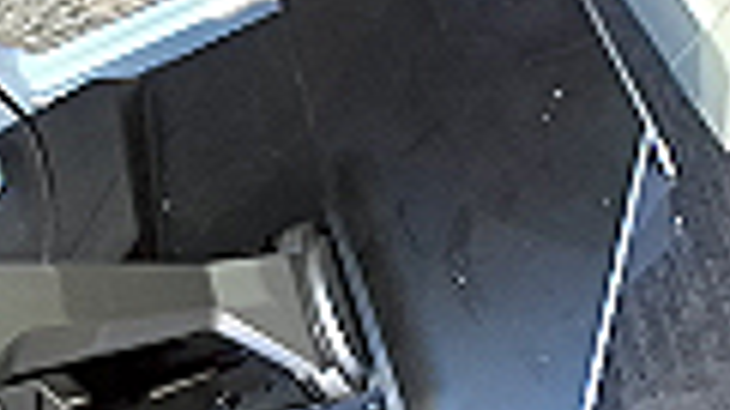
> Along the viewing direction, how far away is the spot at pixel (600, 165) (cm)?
roughly 38.9 centimetres
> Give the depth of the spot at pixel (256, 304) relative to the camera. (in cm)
roughly 28.0 centimetres
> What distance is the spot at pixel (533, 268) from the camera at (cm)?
roughly 38.4 centimetres
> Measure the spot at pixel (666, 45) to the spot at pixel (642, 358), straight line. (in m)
roughly 0.356 metres
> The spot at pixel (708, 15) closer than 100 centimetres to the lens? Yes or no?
yes
